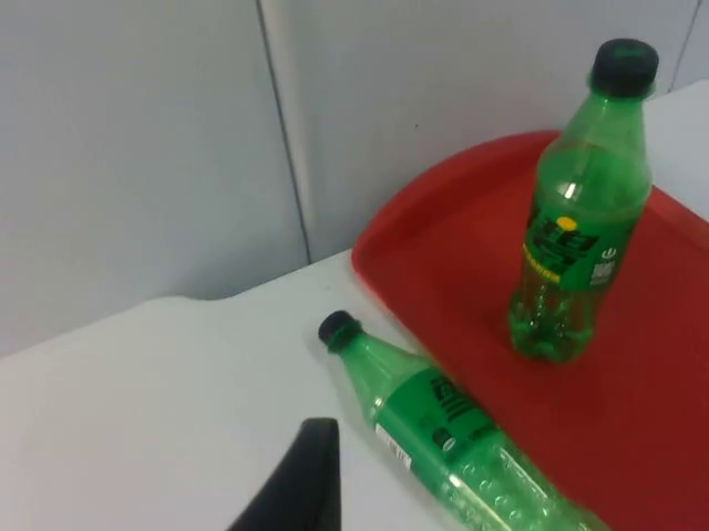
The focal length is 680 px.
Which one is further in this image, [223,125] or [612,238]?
[223,125]

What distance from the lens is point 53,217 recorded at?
0.46 metres

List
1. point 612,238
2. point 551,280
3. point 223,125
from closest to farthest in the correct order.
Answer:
1. point 612,238
2. point 551,280
3. point 223,125

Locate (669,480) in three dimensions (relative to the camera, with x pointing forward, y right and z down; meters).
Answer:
(0.436, 0.198, 0.129)

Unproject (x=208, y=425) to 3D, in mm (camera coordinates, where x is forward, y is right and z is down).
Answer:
(483, -106, 105)

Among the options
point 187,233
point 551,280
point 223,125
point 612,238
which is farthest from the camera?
point 187,233

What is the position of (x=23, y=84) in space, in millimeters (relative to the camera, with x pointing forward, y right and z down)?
(383, -187, -108)

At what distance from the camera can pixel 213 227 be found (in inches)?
20.99

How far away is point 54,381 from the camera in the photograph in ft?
1.69

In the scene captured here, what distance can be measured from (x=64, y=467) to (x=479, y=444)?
283 mm

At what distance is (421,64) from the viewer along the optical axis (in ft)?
1.68

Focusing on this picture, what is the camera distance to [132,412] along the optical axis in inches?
19.44

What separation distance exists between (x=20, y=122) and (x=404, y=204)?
29.4 centimetres

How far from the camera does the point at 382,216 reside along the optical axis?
1.862 feet

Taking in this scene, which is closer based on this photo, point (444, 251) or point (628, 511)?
point (628, 511)

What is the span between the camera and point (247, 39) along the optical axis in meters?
0.43

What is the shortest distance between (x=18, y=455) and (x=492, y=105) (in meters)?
0.46

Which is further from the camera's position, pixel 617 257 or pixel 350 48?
pixel 350 48

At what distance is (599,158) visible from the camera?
35.6 centimetres

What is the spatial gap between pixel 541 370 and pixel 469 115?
224 millimetres

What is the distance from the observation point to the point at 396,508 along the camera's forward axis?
438mm

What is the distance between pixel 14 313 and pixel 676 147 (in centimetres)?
57.9

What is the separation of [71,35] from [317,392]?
0.911ft
